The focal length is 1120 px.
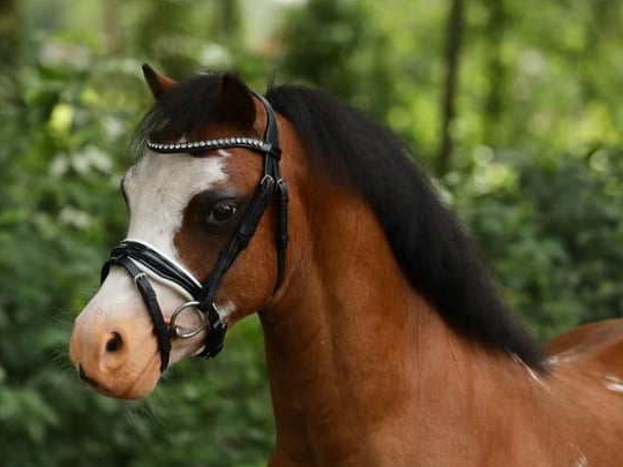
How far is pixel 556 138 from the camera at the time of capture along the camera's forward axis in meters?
17.1

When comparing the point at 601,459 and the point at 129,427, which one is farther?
the point at 129,427

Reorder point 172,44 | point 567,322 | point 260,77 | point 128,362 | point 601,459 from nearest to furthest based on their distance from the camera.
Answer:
1. point 128,362
2. point 601,459
3. point 567,322
4. point 260,77
5. point 172,44

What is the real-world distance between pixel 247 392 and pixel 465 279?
162 inches

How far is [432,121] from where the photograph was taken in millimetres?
18313

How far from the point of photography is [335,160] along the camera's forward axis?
2.69 m

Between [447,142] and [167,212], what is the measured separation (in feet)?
27.6

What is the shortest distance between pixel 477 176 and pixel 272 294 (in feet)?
17.6

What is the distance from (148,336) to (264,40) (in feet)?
69.3

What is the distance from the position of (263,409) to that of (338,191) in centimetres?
387

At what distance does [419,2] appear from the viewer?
1924 centimetres

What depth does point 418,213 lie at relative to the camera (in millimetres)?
2758

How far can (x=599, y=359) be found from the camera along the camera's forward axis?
364 cm

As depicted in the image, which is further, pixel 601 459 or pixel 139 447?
pixel 139 447

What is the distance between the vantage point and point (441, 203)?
2.83 meters

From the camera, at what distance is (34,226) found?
21.4 ft

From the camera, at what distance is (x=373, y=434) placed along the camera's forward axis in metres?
2.67

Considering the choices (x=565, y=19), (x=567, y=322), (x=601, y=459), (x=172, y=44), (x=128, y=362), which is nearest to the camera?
(x=128, y=362)

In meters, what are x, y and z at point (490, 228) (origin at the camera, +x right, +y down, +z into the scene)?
(1.04, -0.03, 6.48)

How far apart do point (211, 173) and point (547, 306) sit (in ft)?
13.0

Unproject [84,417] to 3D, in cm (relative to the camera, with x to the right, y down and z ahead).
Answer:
(-123, 100, 610)

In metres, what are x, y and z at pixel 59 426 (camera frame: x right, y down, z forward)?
(-1.33, 1.02, 5.94)
